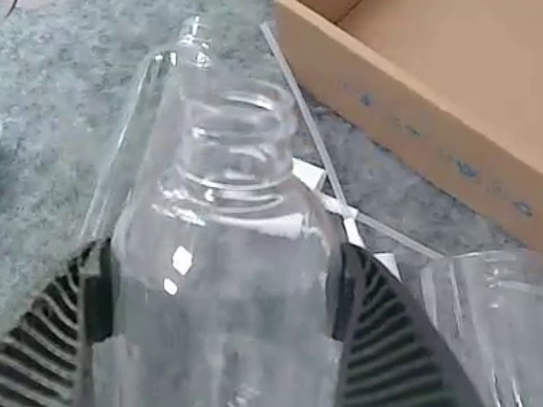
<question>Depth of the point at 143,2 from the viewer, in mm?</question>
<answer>From where the picture was taken, the point at 143,2 is about 323 mm away.</answer>
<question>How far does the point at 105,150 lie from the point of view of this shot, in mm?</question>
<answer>The estimated depth of the point at 105,150 from the camera is 285 mm.</answer>
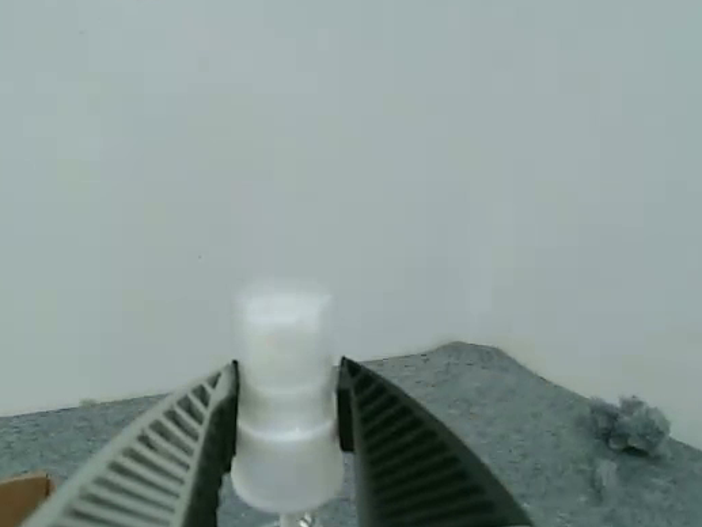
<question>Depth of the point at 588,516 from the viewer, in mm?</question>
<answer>From where the picture was taken, the point at 588,516 is about 511 mm away.</answer>
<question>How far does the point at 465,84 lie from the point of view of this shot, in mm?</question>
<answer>The estimated depth of the point at 465,84 from the camera is 670 mm.</answer>
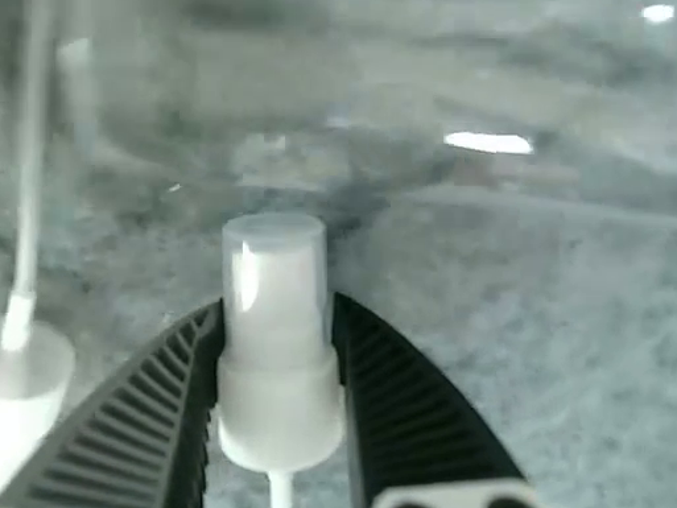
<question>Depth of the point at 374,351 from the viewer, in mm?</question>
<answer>From where the picture was taken, the point at 374,351 is about 109 mm away.</answer>
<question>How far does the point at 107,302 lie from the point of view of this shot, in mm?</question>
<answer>The estimated depth of the point at 107,302 from the camera is 122 mm.</answer>
